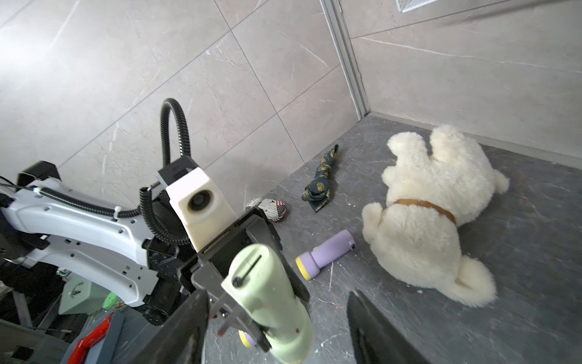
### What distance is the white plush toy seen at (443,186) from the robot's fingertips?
31.7 centimeters

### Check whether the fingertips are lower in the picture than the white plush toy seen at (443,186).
yes

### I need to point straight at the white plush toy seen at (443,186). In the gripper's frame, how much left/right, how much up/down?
right: 23.8 centimeters, down: 5.0 centimeters

